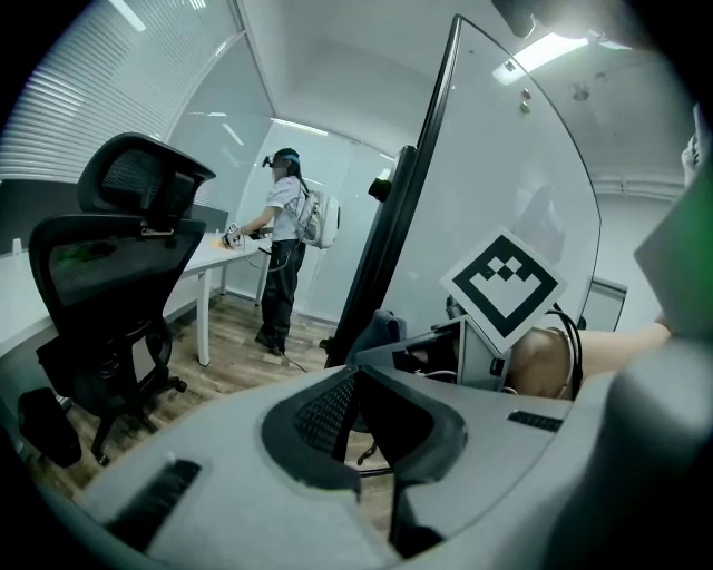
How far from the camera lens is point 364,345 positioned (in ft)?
0.587

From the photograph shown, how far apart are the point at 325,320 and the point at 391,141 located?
2.552m

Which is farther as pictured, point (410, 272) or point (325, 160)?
point (325, 160)

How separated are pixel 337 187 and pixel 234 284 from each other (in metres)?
1.760

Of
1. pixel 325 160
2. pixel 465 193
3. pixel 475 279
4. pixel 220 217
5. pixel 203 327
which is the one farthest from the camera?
pixel 325 160

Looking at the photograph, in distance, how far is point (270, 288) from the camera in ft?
4.149

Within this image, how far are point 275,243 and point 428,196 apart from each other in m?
1.278

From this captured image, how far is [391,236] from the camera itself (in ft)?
0.578

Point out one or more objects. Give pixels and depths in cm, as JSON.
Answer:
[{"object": "cloth", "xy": [379, 331], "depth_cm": 16.8}]

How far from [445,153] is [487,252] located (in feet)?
0.555

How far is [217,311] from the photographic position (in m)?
1.464

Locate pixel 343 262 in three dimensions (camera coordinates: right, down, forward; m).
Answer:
(-0.159, -0.293, 2.072)

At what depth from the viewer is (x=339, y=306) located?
7.157 feet

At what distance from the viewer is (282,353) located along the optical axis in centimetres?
132.7

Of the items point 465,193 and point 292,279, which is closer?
point 465,193

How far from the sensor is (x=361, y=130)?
5.644 ft

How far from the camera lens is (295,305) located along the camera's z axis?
2.060 metres

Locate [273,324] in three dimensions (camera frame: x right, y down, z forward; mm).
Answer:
(-693, 326, 1303)
